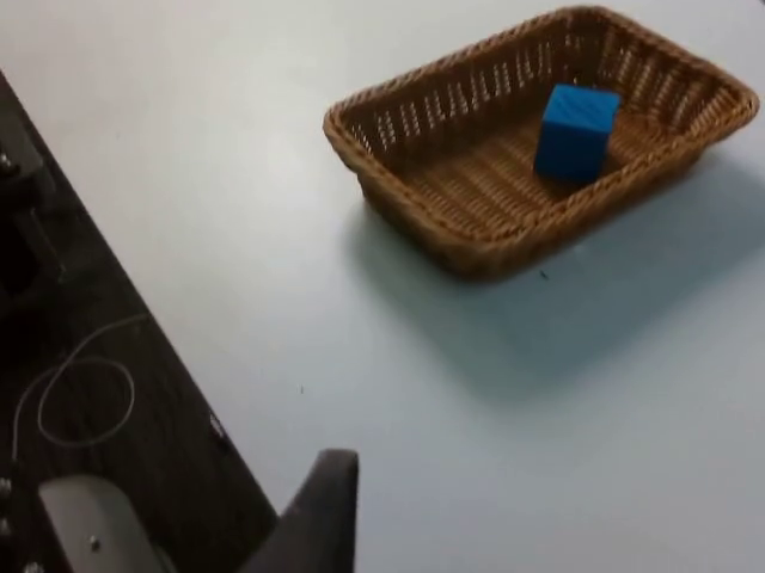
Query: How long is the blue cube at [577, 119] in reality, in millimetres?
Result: 70
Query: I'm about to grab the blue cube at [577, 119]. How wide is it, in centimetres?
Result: 4.8
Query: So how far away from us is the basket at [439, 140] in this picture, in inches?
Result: 24.0
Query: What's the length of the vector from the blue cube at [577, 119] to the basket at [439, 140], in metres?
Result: 0.118
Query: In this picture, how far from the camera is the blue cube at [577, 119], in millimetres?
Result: 541
